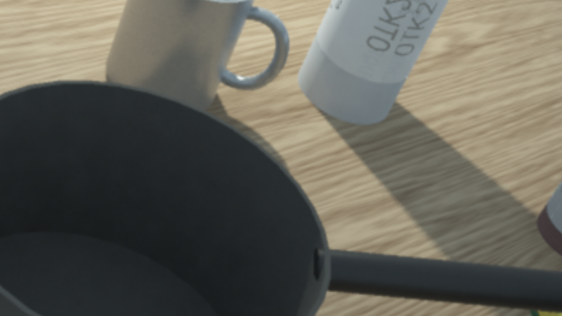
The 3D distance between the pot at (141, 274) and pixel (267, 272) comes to 8.8 cm.
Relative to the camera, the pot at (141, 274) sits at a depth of 74.4 cm.
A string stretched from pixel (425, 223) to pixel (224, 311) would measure 21.2 cm.
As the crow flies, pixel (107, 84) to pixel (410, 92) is 39.1 cm.
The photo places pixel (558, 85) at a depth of 111.9 cm.
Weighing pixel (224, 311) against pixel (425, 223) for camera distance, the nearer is pixel (224, 311).
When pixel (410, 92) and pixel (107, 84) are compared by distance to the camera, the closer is pixel (107, 84).
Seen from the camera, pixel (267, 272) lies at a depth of 70.0 cm.
